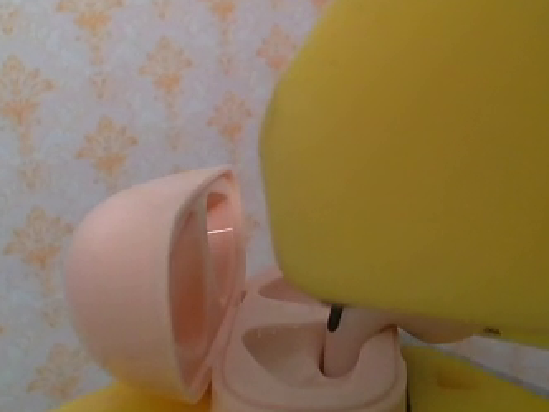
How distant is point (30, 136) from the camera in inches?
20.68

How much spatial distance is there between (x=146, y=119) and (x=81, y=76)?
2.97 inches

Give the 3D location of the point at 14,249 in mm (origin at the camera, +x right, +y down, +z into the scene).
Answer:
(-209, 34, 537)

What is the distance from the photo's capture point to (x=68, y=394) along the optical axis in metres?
0.600

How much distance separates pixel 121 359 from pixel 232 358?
11 millimetres

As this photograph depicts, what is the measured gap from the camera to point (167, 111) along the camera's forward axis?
61.3 cm

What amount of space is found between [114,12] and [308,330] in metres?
0.528

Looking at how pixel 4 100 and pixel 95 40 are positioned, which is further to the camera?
pixel 95 40

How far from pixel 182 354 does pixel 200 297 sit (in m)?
0.010

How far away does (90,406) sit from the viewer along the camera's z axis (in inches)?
2.86

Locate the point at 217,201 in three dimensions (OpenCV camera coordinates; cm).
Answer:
(-0.8, -0.1, 9.1)

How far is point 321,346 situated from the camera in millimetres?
75

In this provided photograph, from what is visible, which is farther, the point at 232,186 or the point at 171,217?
the point at 232,186

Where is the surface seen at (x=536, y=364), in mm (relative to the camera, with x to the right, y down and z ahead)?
(298, 179, 741)

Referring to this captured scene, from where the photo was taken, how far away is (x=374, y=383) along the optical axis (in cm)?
6.4

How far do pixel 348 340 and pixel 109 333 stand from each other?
25 mm

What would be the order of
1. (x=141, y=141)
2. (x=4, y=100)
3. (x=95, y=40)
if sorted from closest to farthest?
(x=4, y=100) < (x=95, y=40) < (x=141, y=141)

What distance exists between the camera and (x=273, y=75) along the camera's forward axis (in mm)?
696

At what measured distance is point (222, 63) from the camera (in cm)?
64.6

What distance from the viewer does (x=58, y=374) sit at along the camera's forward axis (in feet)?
1.933

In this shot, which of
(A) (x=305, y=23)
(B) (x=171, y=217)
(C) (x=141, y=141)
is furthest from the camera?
(A) (x=305, y=23)

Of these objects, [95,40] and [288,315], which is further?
[95,40]
